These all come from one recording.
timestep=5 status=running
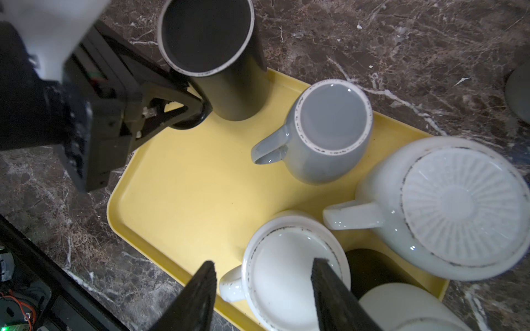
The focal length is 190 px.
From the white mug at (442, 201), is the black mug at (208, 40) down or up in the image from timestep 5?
up
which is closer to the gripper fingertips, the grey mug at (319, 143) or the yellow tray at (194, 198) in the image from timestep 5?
the grey mug
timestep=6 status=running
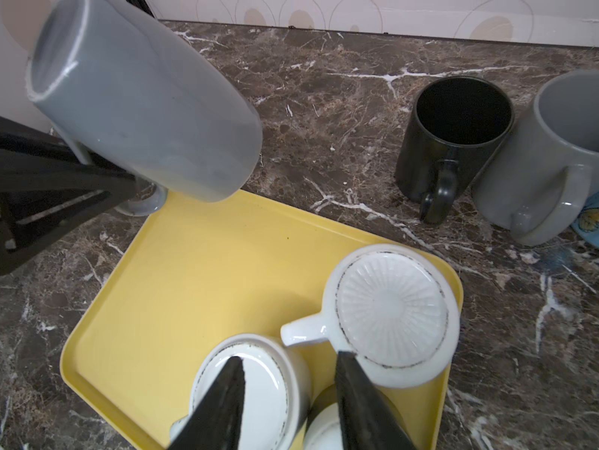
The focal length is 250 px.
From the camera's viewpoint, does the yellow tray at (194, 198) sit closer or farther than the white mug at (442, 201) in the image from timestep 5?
farther
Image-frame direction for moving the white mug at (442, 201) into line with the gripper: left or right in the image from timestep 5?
left
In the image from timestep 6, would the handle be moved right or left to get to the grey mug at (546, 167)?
right
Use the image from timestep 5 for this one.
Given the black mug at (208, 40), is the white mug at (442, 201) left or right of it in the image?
right
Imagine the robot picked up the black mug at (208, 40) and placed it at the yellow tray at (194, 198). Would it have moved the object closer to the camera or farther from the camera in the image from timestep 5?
farther
